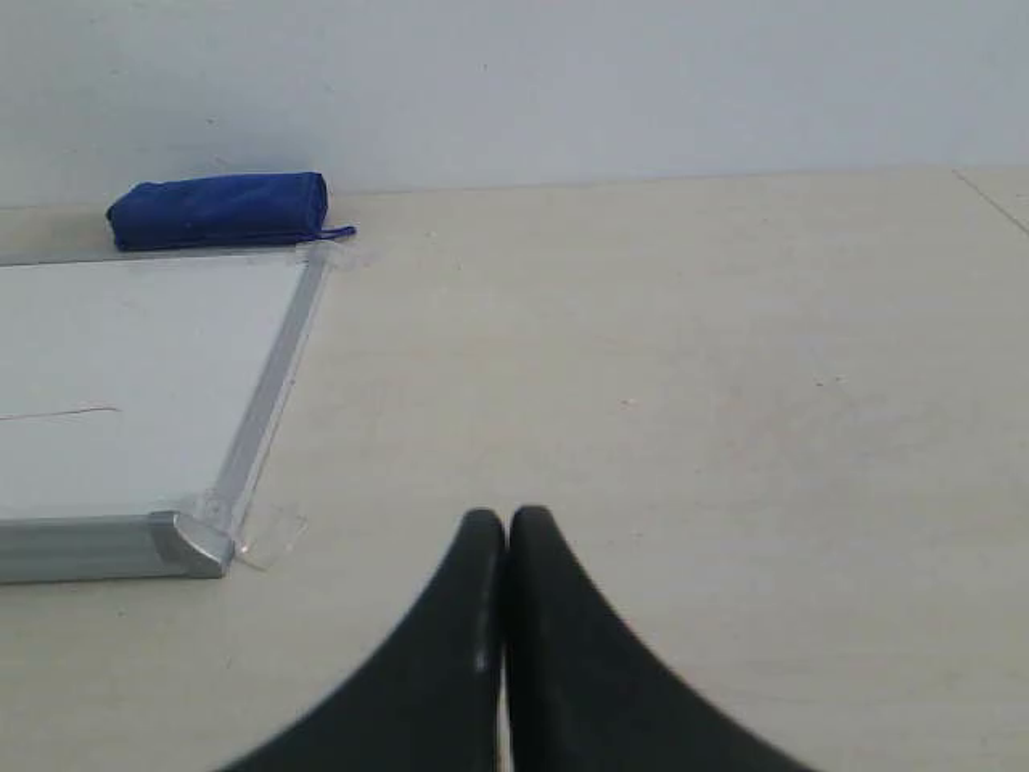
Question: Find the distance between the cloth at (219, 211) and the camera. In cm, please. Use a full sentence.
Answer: The cloth at (219, 211) is at a depth of 57.4 cm.

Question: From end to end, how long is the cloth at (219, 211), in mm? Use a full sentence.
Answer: Physically, the cloth at (219, 211) is about 155 mm in length.

